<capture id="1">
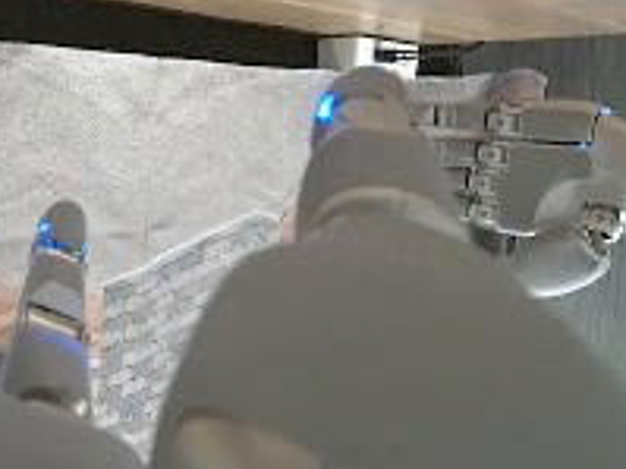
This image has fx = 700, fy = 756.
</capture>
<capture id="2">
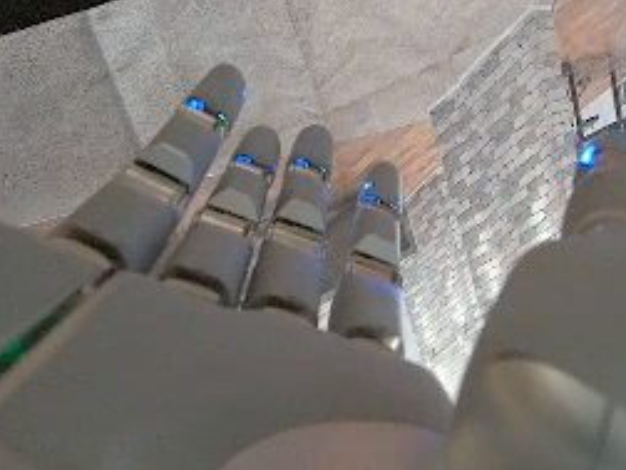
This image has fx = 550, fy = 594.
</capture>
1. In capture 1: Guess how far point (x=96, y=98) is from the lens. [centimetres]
74.5
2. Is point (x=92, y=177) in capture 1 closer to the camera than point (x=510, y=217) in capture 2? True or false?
true
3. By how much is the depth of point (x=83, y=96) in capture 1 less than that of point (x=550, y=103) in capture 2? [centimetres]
14.4
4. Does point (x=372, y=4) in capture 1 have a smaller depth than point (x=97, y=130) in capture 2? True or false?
false
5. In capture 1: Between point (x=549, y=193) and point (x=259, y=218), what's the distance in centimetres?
44.5
